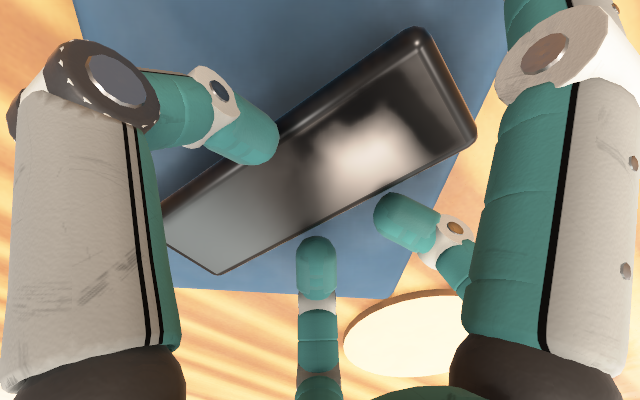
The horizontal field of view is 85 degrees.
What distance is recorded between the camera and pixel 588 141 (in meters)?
0.046

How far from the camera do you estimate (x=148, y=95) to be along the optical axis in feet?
0.217

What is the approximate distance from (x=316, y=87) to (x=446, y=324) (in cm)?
22.8

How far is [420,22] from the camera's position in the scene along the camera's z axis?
11.5 centimetres

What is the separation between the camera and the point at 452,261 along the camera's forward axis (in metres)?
0.125

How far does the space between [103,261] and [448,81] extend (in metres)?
0.104

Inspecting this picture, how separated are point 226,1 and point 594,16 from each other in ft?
0.320

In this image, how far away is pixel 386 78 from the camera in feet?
0.350

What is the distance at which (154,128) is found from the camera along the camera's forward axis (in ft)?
0.229

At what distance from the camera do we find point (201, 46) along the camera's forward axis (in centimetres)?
11.8

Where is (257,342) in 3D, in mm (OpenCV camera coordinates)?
(-54, 124, 304)

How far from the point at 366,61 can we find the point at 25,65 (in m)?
0.143

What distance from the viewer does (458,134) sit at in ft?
0.395

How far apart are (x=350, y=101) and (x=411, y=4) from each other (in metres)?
0.037

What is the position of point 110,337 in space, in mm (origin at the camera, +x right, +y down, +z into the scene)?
(-24, 16, 40)

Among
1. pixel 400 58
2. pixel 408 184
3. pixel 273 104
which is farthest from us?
pixel 408 184

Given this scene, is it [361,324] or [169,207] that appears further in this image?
[361,324]

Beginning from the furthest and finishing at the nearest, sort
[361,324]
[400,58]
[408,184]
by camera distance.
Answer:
1. [361,324]
2. [408,184]
3. [400,58]

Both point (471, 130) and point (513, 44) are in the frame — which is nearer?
point (513, 44)

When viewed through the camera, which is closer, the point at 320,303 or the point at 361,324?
the point at 320,303

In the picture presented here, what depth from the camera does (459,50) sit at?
0.121m

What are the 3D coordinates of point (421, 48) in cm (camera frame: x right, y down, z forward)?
(2.9, -4.4, 10.1)
